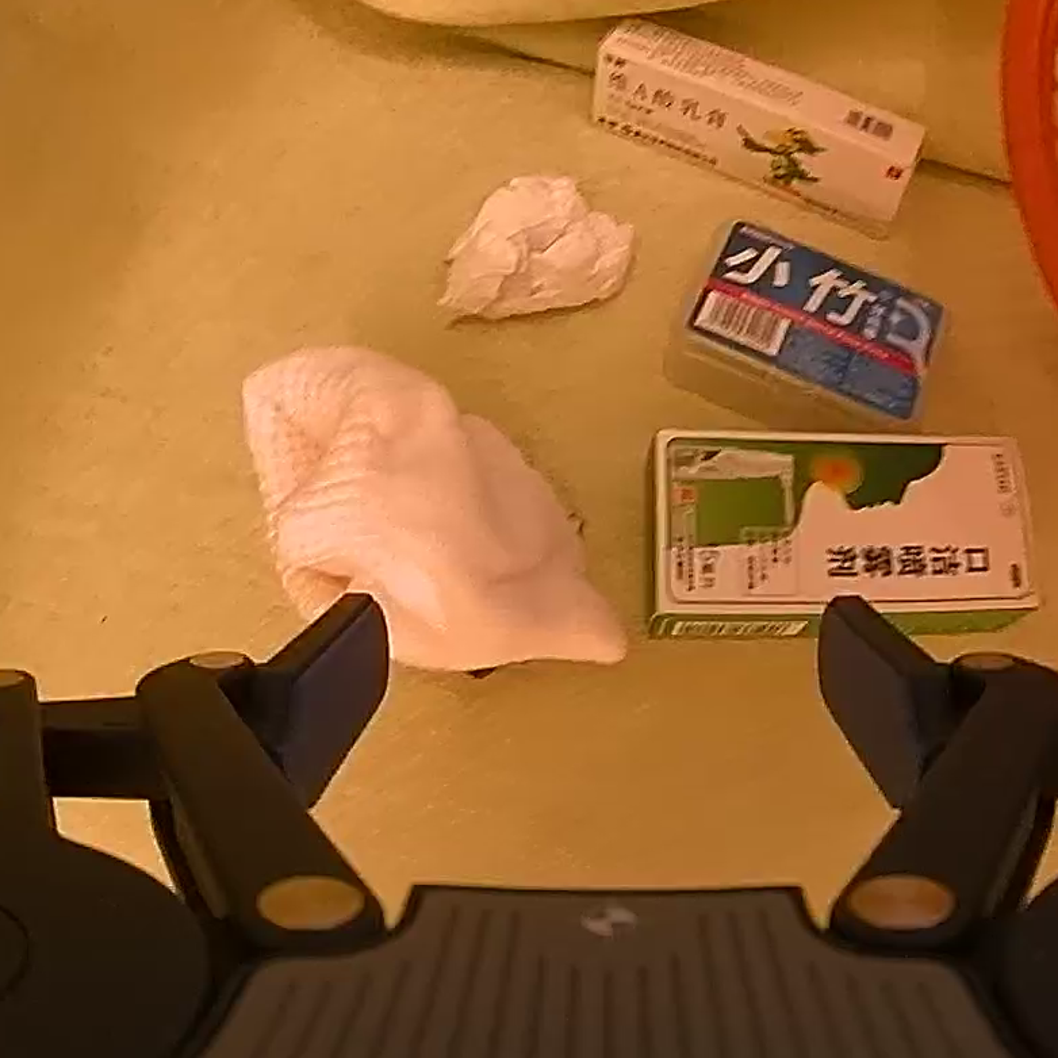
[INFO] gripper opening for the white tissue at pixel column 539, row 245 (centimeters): 6
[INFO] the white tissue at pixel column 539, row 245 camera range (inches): 13
